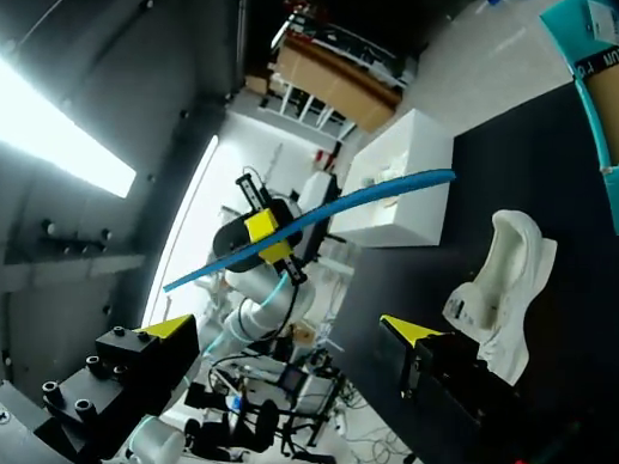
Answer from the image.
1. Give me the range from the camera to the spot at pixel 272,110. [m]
Seen from the camera, the spot at pixel 272,110 lies at a depth of 4.85m.
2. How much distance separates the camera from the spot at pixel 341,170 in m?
The camera is separated from the spot at pixel 341,170 by 4.50m.
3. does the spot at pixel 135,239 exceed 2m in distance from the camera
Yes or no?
yes
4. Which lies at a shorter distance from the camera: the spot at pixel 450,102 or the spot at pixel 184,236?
In the depth comparison of the spot at pixel 450,102 and the spot at pixel 184,236, the closer one is the spot at pixel 450,102.
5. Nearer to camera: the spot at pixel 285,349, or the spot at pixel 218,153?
Between the spot at pixel 218,153 and the spot at pixel 285,349, the nearer to the camera turns out to be the spot at pixel 285,349.
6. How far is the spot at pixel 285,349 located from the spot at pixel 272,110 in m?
The spot at pixel 285,349 and the spot at pixel 272,110 sit about 4.51m from each other.
